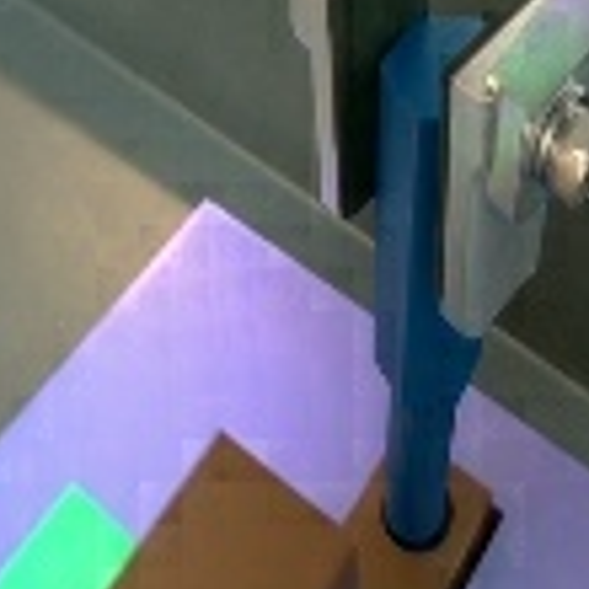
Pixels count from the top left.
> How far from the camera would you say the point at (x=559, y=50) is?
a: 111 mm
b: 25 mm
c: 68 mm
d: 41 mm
a
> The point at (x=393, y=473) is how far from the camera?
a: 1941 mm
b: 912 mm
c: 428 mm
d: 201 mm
d
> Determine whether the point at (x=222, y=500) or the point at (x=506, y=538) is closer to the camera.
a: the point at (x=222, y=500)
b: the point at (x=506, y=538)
a
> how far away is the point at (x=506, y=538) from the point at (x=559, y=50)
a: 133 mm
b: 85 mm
a
